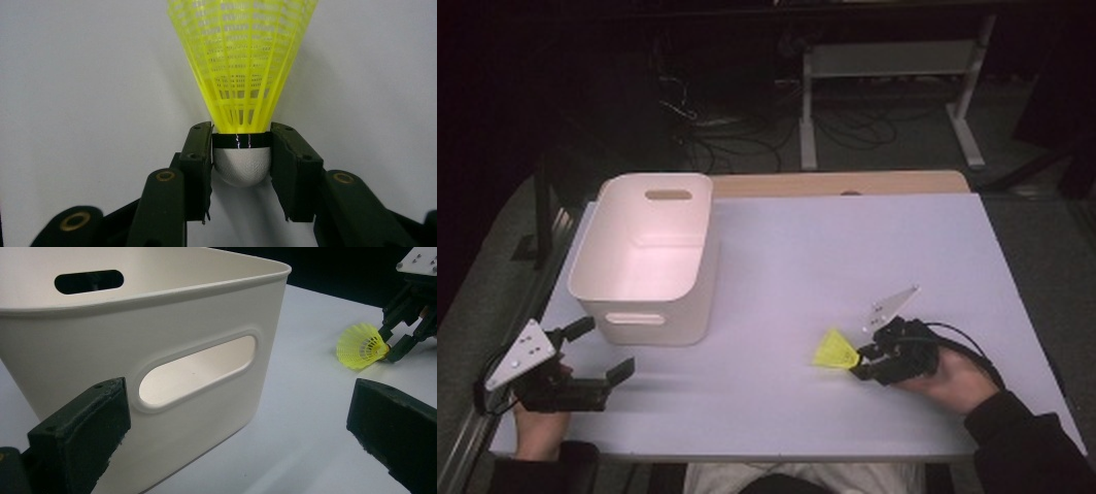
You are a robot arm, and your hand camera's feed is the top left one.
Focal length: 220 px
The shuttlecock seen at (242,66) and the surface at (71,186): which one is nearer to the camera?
the shuttlecock seen at (242,66)
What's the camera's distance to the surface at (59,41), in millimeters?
144 mm
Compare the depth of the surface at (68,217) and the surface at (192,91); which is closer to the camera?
the surface at (68,217)
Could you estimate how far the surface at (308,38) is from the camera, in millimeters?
130 mm
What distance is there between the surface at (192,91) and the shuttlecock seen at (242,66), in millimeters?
52 mm
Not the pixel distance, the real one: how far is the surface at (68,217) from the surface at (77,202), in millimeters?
73 mm
